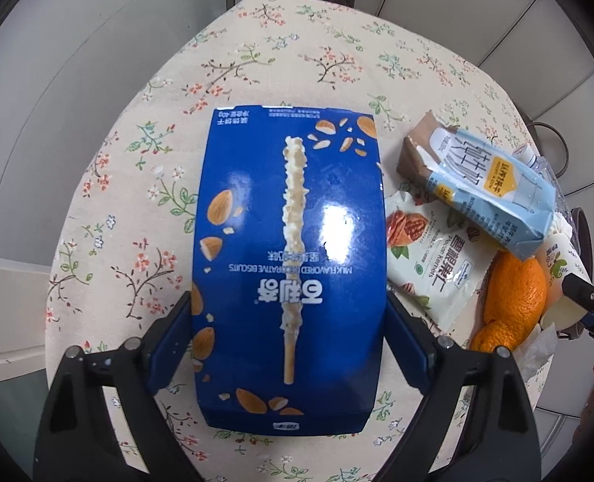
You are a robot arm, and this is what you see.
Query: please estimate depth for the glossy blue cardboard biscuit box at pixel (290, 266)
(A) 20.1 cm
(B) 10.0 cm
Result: (B) 10.0 cm
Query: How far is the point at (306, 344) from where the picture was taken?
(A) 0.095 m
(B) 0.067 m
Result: (A) 0.095 m
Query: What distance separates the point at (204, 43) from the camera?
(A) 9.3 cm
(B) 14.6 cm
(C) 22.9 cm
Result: (B) 14.6 cm
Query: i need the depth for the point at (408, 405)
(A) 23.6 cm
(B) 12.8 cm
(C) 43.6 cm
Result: (B) 12.8 cm
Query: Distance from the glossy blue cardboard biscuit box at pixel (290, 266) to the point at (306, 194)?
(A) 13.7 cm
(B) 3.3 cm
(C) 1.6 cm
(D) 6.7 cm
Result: (B) 3.3 cm
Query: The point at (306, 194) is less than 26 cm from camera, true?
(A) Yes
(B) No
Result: (A) Yes
